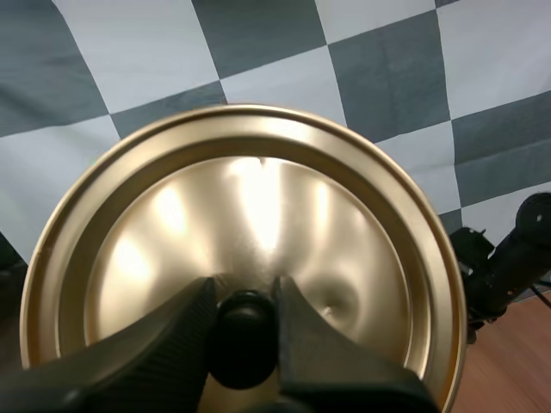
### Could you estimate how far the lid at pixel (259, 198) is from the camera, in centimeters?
14.7

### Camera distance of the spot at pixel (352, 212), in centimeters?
14.7

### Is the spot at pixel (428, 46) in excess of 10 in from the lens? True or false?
true

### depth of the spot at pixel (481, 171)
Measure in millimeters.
545

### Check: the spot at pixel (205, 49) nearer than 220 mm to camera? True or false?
false

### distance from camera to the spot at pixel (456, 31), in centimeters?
46.4

